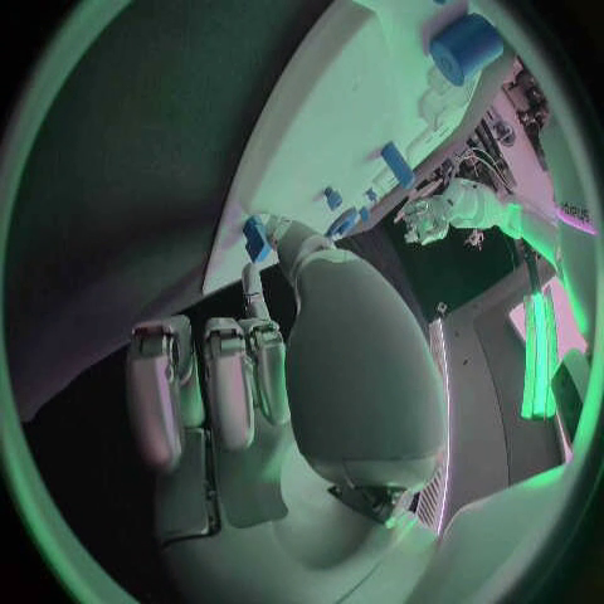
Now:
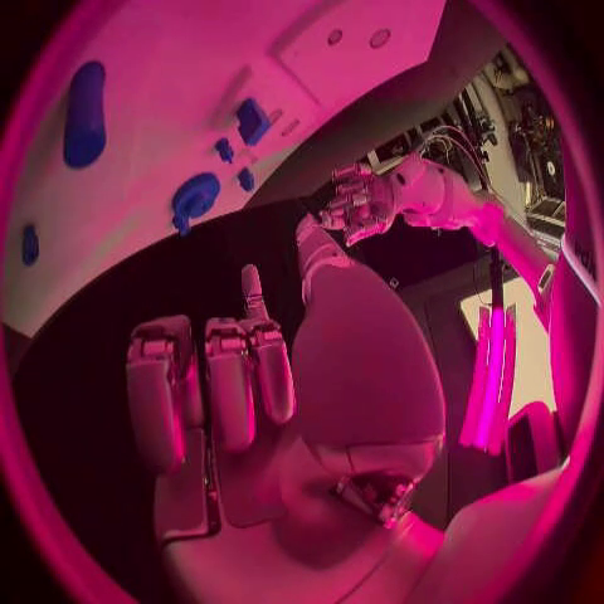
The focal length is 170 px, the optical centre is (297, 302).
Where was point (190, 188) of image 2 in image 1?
[347, 216]
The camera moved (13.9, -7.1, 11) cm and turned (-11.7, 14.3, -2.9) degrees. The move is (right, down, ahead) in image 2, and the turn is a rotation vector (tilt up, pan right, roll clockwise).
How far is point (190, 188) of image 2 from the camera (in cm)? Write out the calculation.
Match in image 1: (347, 216)
Lens distortion: too large to triangulate
Depth ≈ 14.2 cm
